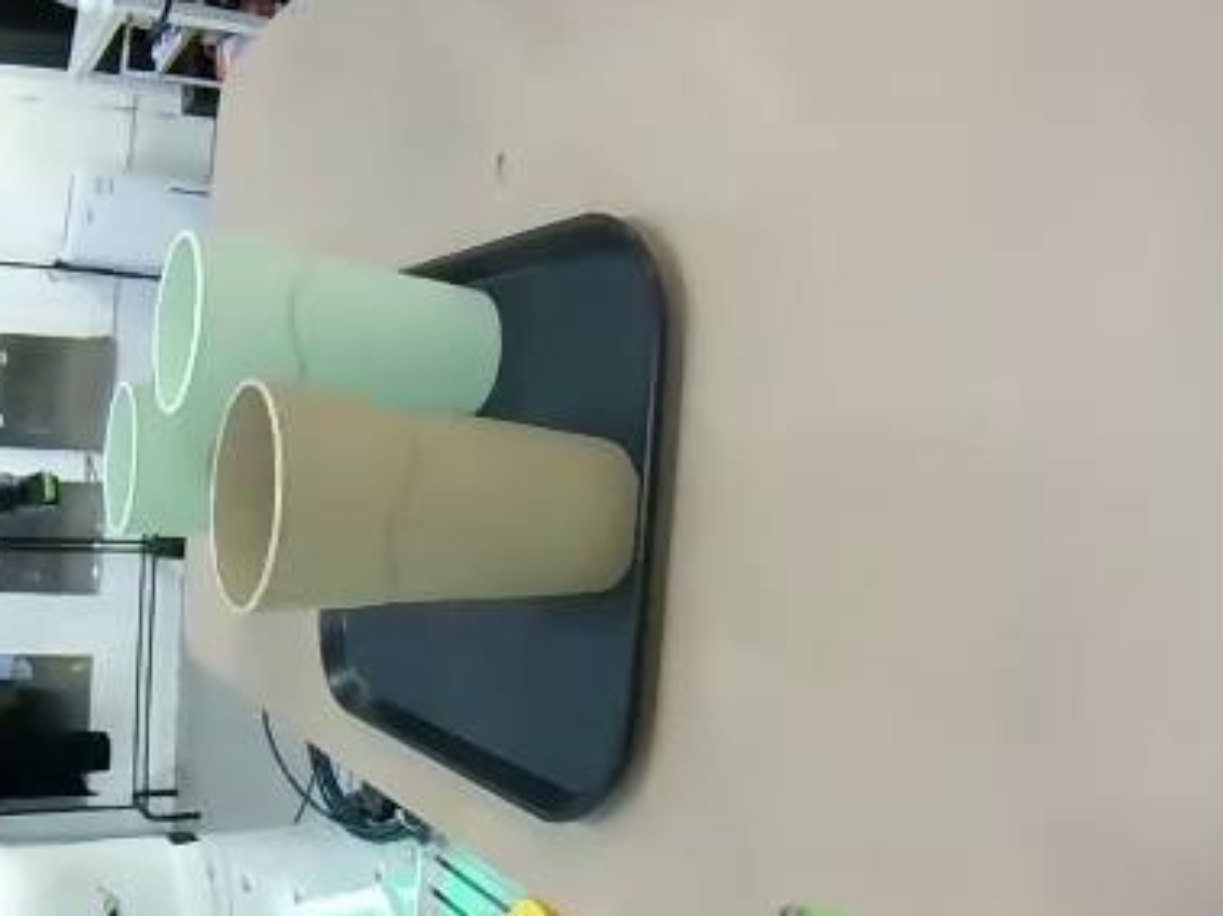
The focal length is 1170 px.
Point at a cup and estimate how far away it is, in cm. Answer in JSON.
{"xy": [341, 506], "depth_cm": 40.0}
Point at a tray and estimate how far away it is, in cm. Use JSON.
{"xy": [522, 694], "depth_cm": 54.6}
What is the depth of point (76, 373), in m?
4.115
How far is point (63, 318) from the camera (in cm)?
407.2
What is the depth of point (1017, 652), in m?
0.309
